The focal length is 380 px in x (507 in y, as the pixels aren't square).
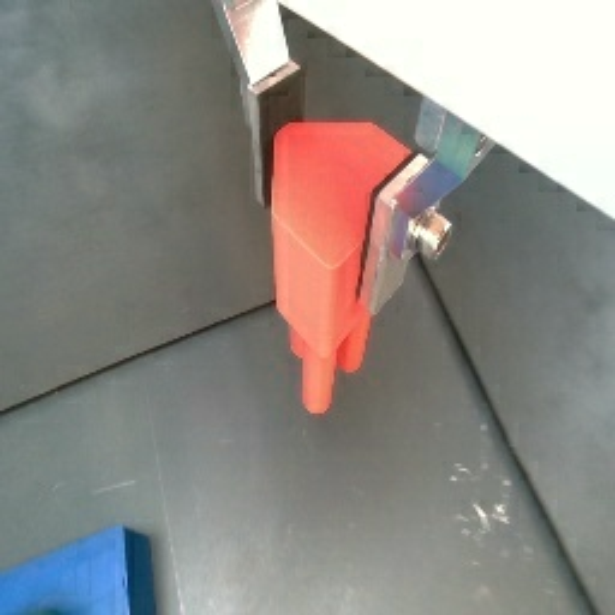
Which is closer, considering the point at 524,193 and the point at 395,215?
the point at 395,215

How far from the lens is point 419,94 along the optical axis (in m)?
0.316

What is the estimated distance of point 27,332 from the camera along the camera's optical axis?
0.871 ft

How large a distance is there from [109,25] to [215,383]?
0.198m

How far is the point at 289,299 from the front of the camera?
0.136m

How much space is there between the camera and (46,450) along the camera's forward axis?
270mm

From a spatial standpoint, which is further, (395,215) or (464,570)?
(464,570)

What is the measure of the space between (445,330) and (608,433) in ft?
0.398

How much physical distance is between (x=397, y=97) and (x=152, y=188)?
202 mm

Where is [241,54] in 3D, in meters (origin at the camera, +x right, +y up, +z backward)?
(-0.020, 0.066, -0.129)

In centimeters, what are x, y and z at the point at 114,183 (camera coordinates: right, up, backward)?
(-13.0, 6.6, -26.1)

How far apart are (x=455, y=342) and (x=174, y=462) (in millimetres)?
238

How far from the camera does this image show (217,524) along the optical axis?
25.8 centimetres

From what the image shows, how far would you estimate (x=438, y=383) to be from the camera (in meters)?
0.307

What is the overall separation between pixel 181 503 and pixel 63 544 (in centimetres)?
7.7

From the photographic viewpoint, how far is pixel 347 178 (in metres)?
0.136

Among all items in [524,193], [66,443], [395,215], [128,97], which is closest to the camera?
[395,215]

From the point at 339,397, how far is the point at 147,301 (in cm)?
15.9

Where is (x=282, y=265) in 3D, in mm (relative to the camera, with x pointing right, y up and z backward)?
(-6, 12, -133)

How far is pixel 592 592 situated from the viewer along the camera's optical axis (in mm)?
244

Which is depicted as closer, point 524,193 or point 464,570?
point 464,570

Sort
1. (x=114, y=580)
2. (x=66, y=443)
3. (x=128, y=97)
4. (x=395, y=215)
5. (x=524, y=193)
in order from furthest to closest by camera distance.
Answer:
(x=524, y=193), (x=66, y=443), (x=128, y=97), (x=114, y=580), (x=395, y=215)

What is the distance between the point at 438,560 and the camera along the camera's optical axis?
10.10 inches
